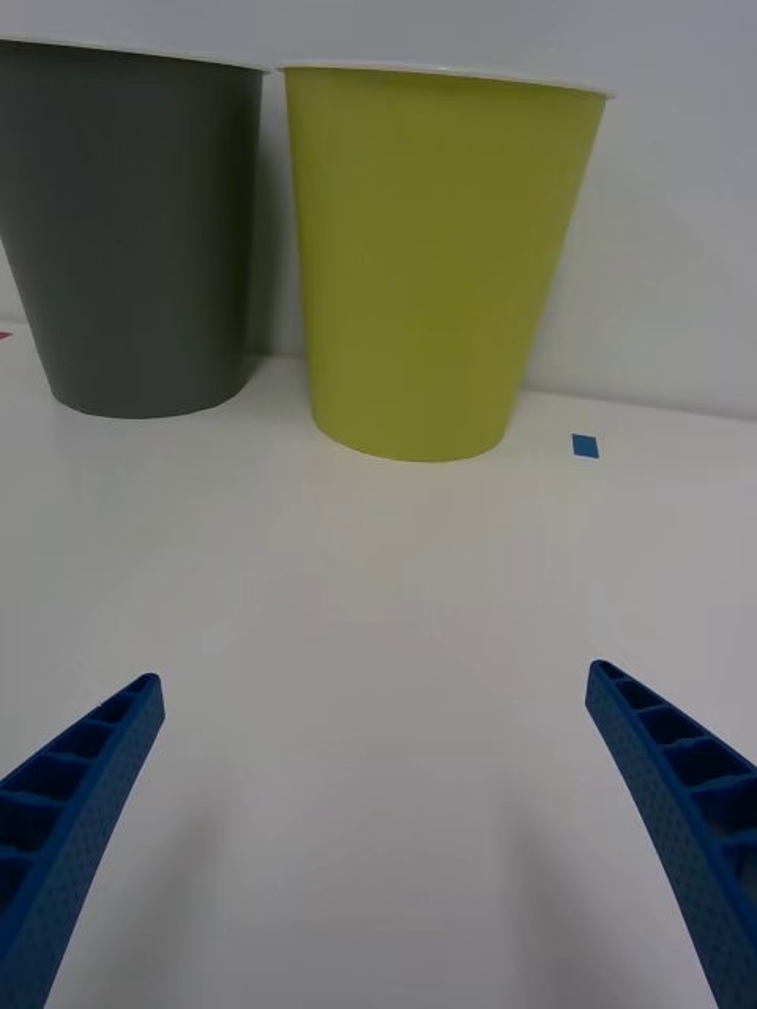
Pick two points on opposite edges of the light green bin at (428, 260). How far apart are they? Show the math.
True size ≈ 22.7 cm
Opposite edges: (418, 461), (446, 75)
Size in pixels = √((446 − 418)² + (461 − 75)²) = 387 px
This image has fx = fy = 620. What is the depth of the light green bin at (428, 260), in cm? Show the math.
Depth = focal length × true size ÷ size in pixels = 620 × 22.7 ÷ 387 = 36.4 cm
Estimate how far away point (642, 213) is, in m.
0.48
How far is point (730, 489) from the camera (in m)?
0.44
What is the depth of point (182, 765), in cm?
22.8
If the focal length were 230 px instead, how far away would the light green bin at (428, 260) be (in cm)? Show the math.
Depth = focal length × true size ÷ size in pixels = 230 × 22.7 ÷ 387 = 13.5 cm
